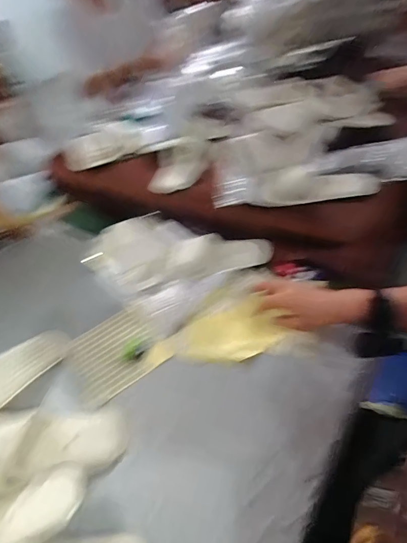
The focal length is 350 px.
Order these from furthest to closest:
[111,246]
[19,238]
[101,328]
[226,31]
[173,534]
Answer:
1. [226,31]
2. [19,238]
3. [111,246]
4. [101,328]
5. [173,534]

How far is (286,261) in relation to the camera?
72.5 cm

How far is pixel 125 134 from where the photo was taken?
1.117 m

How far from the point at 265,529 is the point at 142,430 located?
218 millimetres

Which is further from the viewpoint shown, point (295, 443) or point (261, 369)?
point (261, 369)

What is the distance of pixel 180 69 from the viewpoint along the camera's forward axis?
1332 mm

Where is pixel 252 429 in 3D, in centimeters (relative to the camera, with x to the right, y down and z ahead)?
(7.6, 24.6, 53.6)

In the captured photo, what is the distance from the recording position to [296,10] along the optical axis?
1.223m

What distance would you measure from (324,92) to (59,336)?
2.921 feet

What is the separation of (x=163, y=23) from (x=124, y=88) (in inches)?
15.03

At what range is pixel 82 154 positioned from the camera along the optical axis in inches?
41.07

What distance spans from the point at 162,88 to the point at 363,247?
906mm

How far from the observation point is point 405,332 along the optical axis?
499 millimetres

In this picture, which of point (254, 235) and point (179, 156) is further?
point (179, 156)

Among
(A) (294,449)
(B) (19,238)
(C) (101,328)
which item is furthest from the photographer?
(B) (19,238)

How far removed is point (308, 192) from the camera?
72.4cm

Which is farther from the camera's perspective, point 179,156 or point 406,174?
point 179,156

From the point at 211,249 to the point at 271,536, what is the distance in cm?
50.6

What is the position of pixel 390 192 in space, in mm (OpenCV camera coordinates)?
(374, -158, 714)

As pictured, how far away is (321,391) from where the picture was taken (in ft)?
1.784

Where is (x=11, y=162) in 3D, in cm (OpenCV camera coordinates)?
(-73.2, -41.5, 131.3)

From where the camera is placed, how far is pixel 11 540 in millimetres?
410

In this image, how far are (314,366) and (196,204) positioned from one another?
17.35 inches
